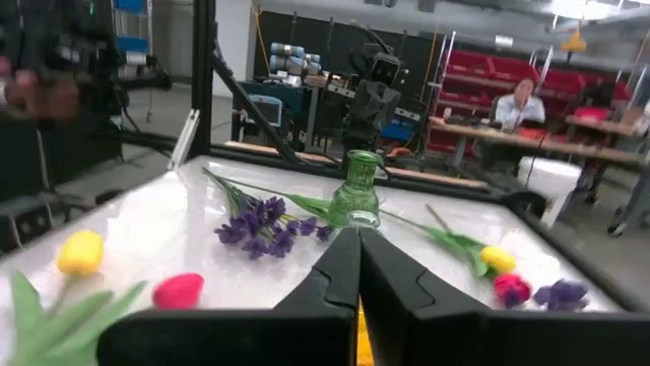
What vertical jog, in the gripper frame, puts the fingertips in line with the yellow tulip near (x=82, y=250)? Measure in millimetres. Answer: Down 116 mm
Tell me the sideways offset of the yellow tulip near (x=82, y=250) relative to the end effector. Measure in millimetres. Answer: Left 250 mm
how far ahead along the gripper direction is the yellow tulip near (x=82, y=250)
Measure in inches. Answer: About 7.0 in
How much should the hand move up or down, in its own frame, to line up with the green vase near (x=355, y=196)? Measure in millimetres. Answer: Down 118 mm
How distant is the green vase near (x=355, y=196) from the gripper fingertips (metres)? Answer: About 0.341 m
